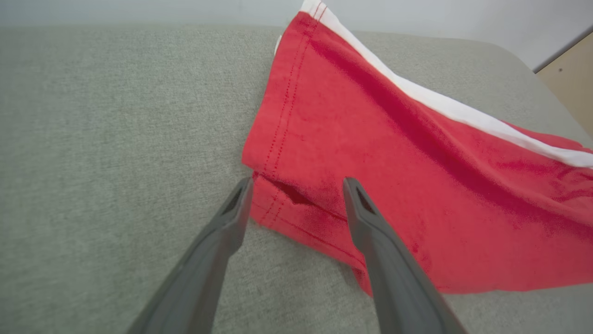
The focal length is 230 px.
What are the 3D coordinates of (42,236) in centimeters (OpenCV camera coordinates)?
(-11.3, 3.5, 9.6)

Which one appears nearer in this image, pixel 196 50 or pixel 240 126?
pixel 240 126

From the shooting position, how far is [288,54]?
6.17 inches

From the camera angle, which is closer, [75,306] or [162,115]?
[75,306]

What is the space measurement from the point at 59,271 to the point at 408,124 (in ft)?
0.704

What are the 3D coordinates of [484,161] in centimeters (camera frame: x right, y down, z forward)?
(14.6, 0.1, 16.8)

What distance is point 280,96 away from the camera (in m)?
0.146

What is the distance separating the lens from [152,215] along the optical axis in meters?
0.111

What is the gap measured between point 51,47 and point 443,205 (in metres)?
0.300

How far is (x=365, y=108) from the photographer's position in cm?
16.6

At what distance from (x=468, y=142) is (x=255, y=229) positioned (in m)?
0.174

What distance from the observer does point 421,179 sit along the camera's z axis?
0.156 m

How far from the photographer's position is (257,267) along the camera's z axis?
0.111 metres

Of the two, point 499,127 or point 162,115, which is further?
point 499,127

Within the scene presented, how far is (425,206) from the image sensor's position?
0.146 meters

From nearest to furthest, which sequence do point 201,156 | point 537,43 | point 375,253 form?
point 375,253, point 201,156, point 537,43

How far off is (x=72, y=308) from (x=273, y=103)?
137 millimetres

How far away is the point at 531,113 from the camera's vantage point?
26.7 centimetres

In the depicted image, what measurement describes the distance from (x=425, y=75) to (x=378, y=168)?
0.532 feet

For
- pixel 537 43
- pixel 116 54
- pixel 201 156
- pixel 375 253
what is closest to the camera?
pixel 375 253

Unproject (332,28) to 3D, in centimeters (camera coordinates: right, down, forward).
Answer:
(2.9, -9.7, 16.4)

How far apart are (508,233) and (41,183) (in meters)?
0.284

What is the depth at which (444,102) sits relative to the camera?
0.603 ft
